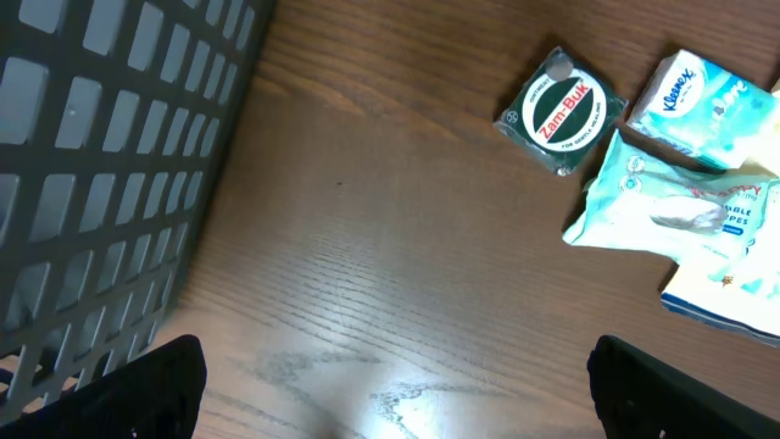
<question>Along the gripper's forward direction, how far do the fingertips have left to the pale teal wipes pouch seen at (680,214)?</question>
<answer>About 16.2 cm.</answer>
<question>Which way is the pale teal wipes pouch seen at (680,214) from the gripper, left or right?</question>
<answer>Right.</answer>
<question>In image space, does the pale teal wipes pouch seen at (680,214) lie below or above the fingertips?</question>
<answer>Above.</answer>
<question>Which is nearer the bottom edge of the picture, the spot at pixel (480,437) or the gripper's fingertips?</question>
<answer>The spot at pixel (480,437).</answer>
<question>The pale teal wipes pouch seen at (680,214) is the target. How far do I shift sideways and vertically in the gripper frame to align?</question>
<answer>18.8 cm to the right; 3.7 cm down.</answer>
